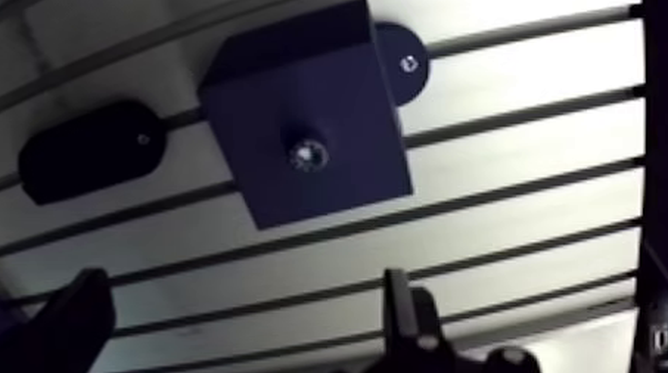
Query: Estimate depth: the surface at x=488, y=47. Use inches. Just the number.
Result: 11.3
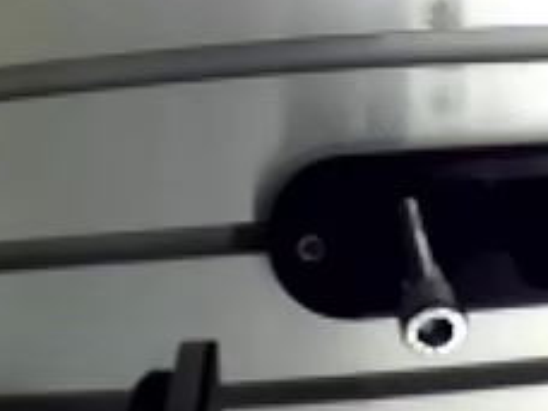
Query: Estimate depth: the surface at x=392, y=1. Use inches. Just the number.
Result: 9.3
